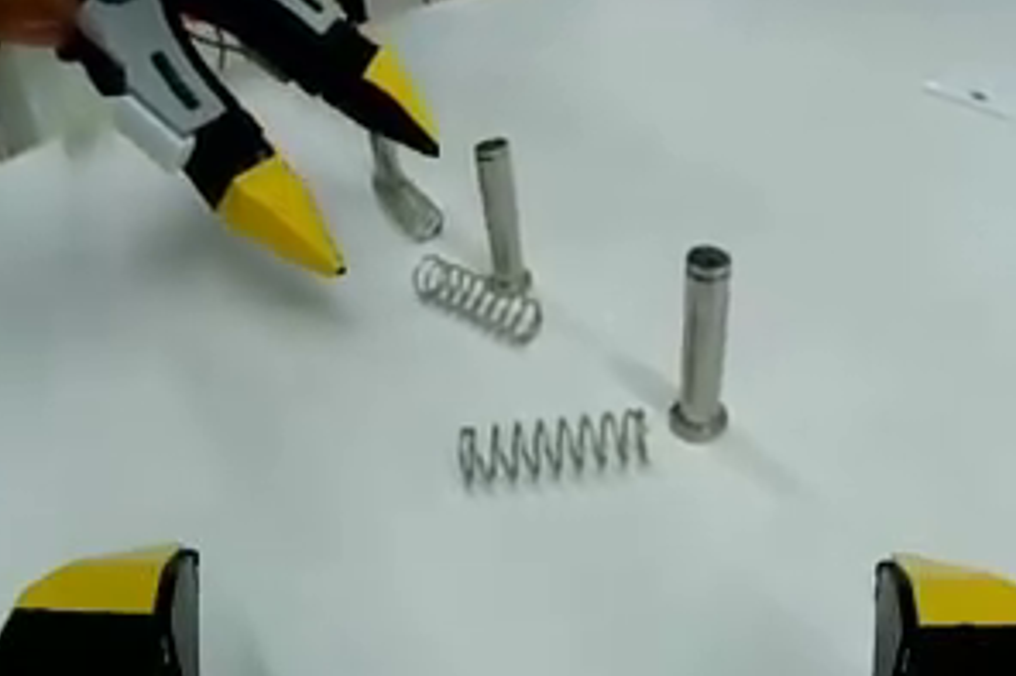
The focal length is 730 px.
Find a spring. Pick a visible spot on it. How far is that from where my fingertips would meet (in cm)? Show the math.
Where the fingertips would meet: at (544, 583), depth ≈ 12.5 cm
Spring: at (520, 451), depth ≈ 20.3 cm
Forward = object depth − fingertip depth = 20.3 − 12.5 = 7.8 cm
Right of the fingertips ≈ -0.5 cm
Down from the fingertips ≈ -0.5 cm
Distance = √(forward² + right² + down²) = √(7.8² + (-0.5)² + (-0.5)²) = 7.8 cm
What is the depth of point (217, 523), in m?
0.187
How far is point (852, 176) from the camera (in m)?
0.321
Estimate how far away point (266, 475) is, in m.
0.202
